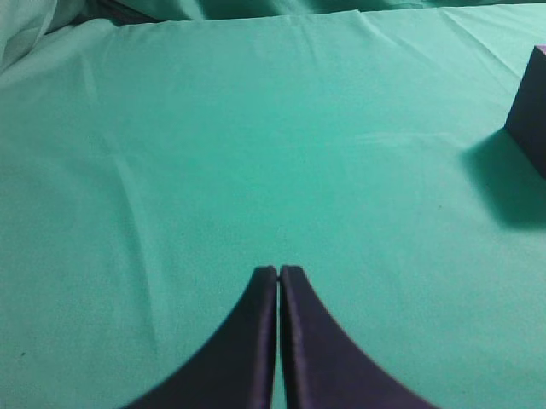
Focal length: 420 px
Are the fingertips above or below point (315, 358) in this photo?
above
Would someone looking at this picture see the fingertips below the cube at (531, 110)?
yes
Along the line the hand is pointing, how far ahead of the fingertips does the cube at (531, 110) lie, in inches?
10.0
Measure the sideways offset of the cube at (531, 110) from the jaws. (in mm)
212 right
